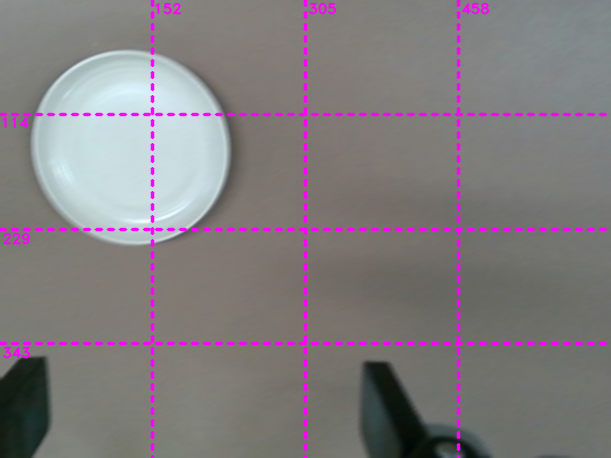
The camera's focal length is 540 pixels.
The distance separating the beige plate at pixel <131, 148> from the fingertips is four hundred nineteen millimetres.
